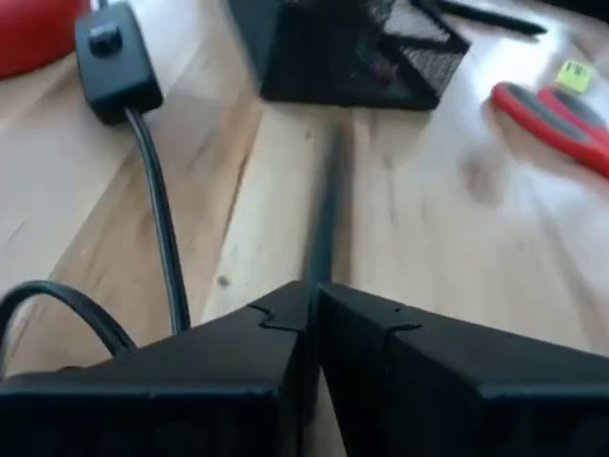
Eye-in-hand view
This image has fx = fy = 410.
Please tell me the depth of the thin black pen at pixel (322, 210) as seen from the camera.
Options: 0.020 m | 0.040 m | 0.164 m | 0.081 m
Answer:
0.164 m
Based on this photo, what's the distance between the thin black pen at pixel (322, 210) and the point at (335, 67)?
Options: 0.176 m | 0.059 m | 0.084 m | 0.122 m
Answer:
0.084 m
Find the distance between the point at (330, 39) and the camera.
Options: 0.031 m | 0.058 m | 0.197 m | 0.107 m
Answer:
0.197 m
what is distance of the point at (179, 205) to the camera
Options: 0.275 m | 0.147 m
Answer:
0.147 m
Distance of the point at (270, 302) from the lens?
Options: 0.084 m | 0.205 m | 0.131 m | 0.321 m
Answer:
0.084 m
The point at (593, 83) and the point at (440, 230): which of them is farther from the lens?
Options: the point at (440, 230) | the point at (593, 83)
Answer:
the point at (593, 83)
